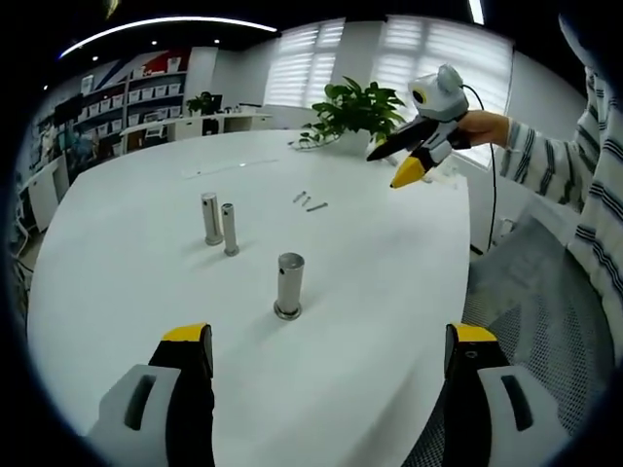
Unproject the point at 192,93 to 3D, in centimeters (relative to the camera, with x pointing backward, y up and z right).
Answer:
(-295.1, 312.1, -289.1)

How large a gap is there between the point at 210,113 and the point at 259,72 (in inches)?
67.89

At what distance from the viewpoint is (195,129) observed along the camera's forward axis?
78.98 inches

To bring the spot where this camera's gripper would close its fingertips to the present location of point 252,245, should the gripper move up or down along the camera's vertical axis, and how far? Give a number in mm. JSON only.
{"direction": "up", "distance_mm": 48}

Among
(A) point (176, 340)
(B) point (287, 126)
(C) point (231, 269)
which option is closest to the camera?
(A) point (176, 340)

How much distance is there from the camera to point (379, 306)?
213 millimetres

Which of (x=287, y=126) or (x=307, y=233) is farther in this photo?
(x=287, y=126)

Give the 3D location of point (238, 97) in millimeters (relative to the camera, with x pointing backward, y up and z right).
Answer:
(-3684, 3252, -2011)

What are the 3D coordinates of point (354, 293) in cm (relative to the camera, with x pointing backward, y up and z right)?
(-22.4, -6.2, 3.3)

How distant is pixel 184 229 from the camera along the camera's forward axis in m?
0.249

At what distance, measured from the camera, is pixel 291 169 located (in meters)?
0.526

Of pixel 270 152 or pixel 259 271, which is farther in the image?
pixel 270 152

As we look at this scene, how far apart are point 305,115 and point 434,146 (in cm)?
329.3

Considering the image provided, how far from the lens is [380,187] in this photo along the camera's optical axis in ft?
1.805

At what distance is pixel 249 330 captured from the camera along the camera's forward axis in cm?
16.1

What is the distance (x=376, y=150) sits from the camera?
0.285m

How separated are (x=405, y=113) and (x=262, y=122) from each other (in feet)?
6.734

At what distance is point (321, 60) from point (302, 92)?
66.3 centimetres

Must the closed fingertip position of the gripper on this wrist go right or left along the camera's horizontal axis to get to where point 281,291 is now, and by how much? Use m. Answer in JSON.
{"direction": "left", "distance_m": 0.040}

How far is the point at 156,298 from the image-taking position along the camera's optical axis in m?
0.153

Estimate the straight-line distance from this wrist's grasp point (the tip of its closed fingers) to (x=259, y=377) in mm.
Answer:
76

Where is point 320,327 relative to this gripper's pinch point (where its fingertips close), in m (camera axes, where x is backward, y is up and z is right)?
(-0.065, -0.025, -0.008)

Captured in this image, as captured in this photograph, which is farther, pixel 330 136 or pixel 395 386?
pixel 330 136

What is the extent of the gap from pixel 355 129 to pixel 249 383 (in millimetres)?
850

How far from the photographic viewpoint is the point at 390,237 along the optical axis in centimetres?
33.7

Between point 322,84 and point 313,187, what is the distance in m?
3.042

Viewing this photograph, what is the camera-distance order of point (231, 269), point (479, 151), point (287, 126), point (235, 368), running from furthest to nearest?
point (287, 126)
point (479, 151)
point (231, 269)
point (235, 368)
